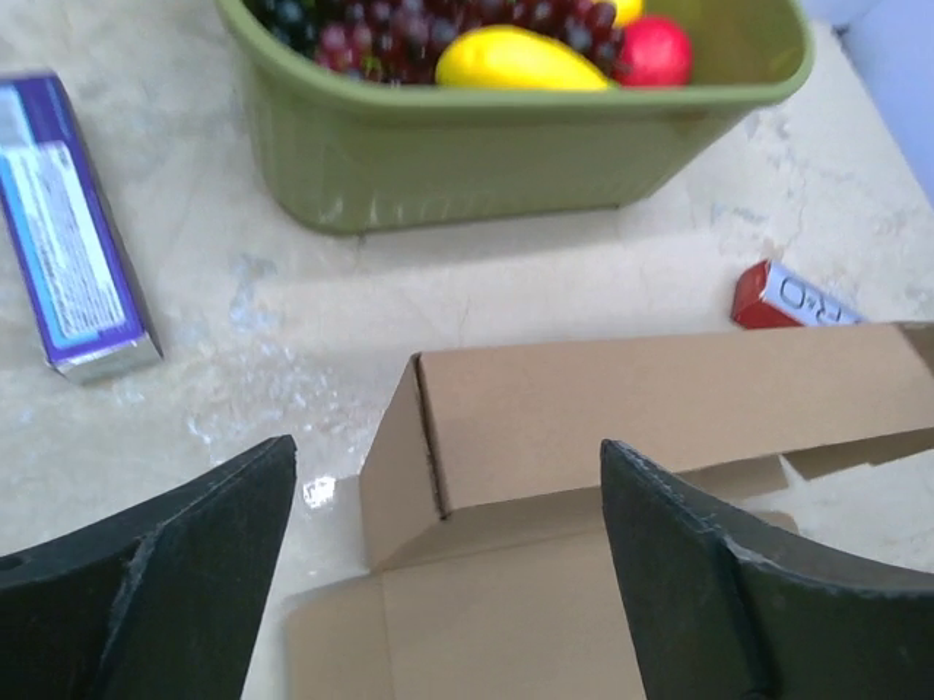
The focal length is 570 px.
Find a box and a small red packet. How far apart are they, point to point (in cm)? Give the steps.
Box: pixel (355, 156), depth ≈ 30.8 cm
Small red packet: pixel (774, 298), depth ≈ 47.0 cm
Offset across the image ≈ 31.9 cm
Depth offset = 47.0 - 30.8 = 16.2 cm
Distance = sqrt(offset across the image^2 + depth offset^2) = sqrt(31.9^2 + 16.2^2) = 35.8 cm
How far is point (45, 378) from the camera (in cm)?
32.5
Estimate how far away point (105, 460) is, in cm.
32.1
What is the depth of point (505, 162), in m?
0.353
